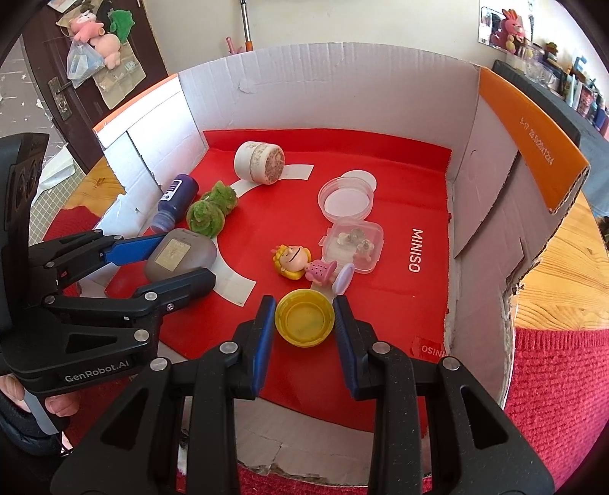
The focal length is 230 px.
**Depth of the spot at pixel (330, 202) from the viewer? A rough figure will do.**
Maybe 17 cm.

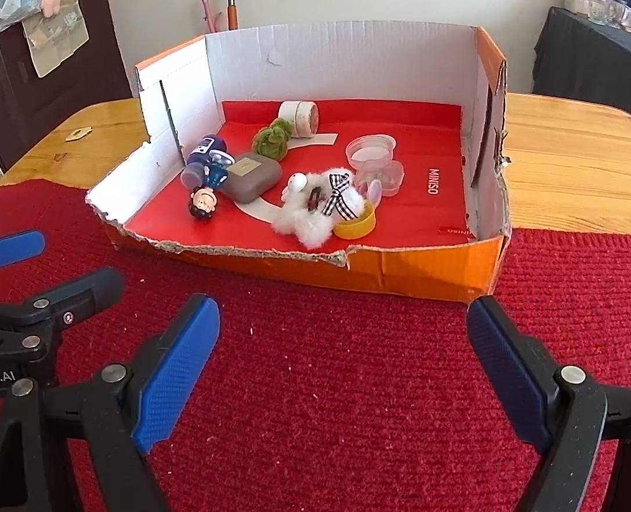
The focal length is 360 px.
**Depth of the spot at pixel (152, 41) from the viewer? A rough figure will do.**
Maybe 127 cm.

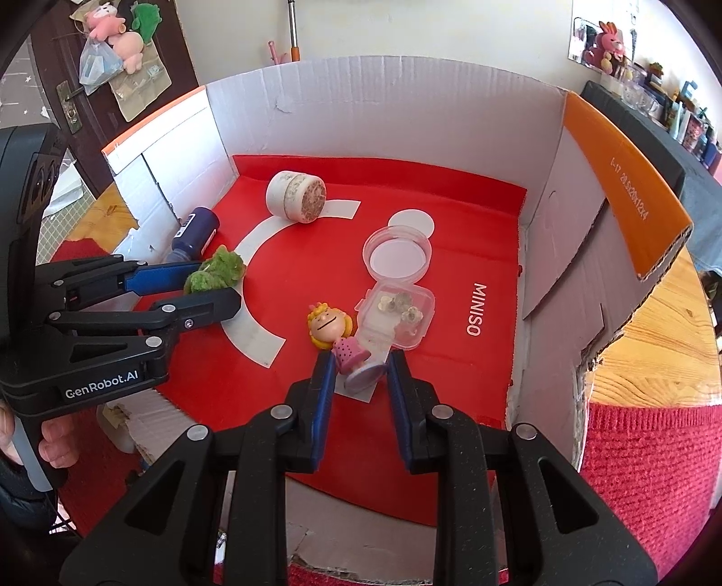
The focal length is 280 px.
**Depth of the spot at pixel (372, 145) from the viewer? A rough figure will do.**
Maybe 19 cm.

